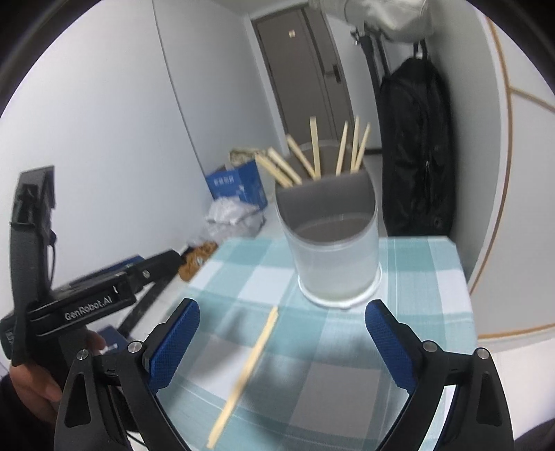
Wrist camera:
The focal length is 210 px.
Question: Is point (x=246, y=178) out past 300 cm from the camera?
a: Yes
b: No
Answer: b

Question: what is distance of point (x=169, y=356) to the camera
a: 19 cm
b: 32 cm
c: 11 cm
d: 7 cm
Answer: d

Question: Looking at this photo, what's the depth of point (x=203, y=150)?
a: 68 cm
b: 133 cm
Answer: b

Question: Who's closer to the camera, point (x=377, y=125) or point (x=173, y=188)?
a: point (x=173, y=188)
b: point (x=377, y=125)
Answer: a

Question: In this picture, how far from the camera is point (x=193, y=124)?
a: 255 cm
b: 121 cm
c: 27 cm
d: 58 cm
Answer: b

Question: Work out how far point (x=274, y=312) is from the camera's viewpoint.
a: 43 cm
b: 27 cm
Answer: b

